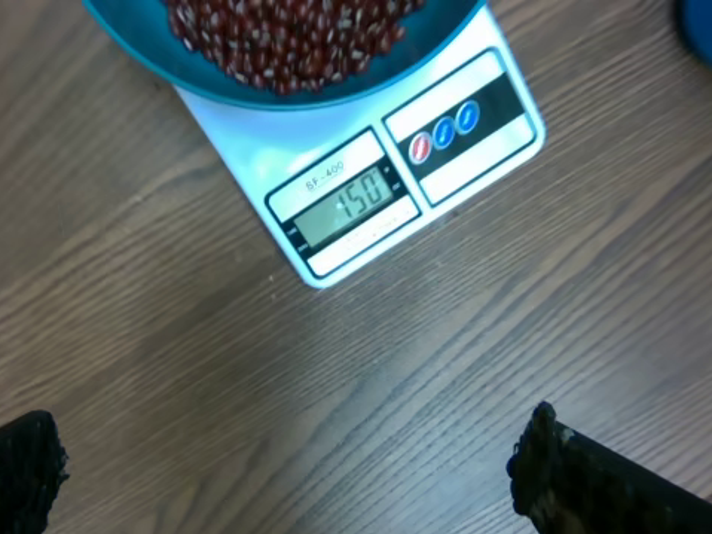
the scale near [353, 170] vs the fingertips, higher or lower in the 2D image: Higher
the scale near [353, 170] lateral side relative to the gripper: Right
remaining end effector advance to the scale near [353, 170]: 7 in
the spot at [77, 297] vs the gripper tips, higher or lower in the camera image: Higher
